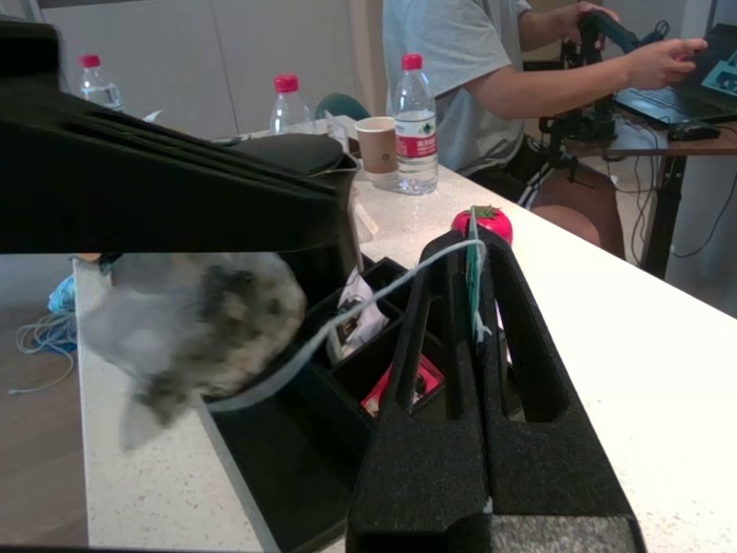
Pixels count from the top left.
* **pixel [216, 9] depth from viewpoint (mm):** 2007
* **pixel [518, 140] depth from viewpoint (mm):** 1436
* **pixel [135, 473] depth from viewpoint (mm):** 468
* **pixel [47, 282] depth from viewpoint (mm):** 2661
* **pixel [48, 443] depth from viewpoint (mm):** 1750
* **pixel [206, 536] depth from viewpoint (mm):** 408
